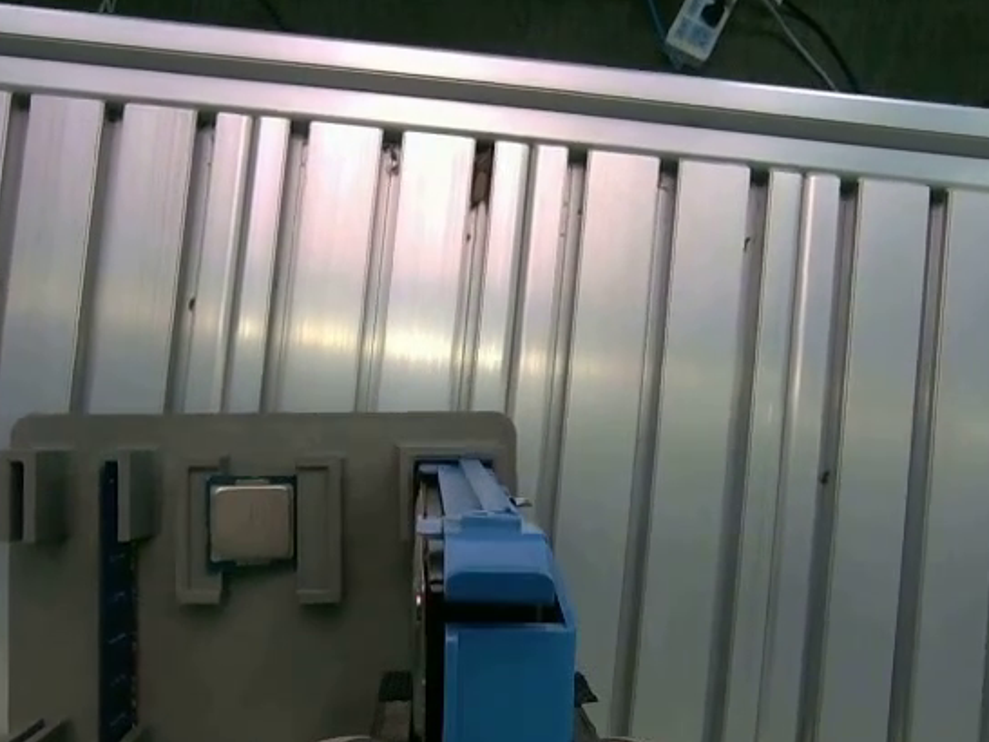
Q: If a sheet slid horizontally across the camera's lens and covered the bright blue bracket before the small square silver chip at 252,522, which side did it come in from, right or left?
(a) left (b) right
A: b
Q: Suppose the bright blue bracket is dragged straight away from the small square silver chip at 252,522. Which way does it move in the camera's view, right or left?
(a) left (b) right
A: b
Q: Making a collage where they overlap and the real depth order is kept, which of the bright blue bracket or the thin blue strip goes behind?
(a) the thin blue strip (b) the bright blue bracket
A: a
Q: To blur out the thin blue strip for privacy, which half of the image can stay sharp, left or right?
(a) right (b) left
A: a
